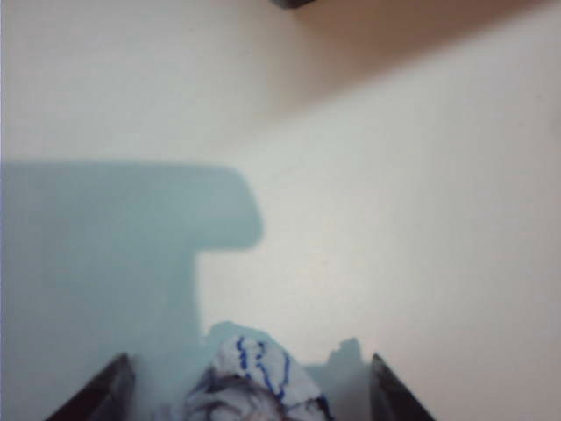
The distance separating the surface at <32, 246> and the surface at <452, 377> is roughly 4.9 inches.
The distance separating the surface at <10, 359> and the surface at <195, 217> is roughly 2.4 inches.
The distance separating the surface at <547, 215> and the surface at <473, 399> is roughly 2.4 inches.
The surface at <10, 359> has a depth from the camera of 4.1 inches.
From the viewpoint of this photo, the surface at <101, 24> is 4.5 inches away.
The estimated depth of the surface at <195, 217> from the camera is 4.5 inches.
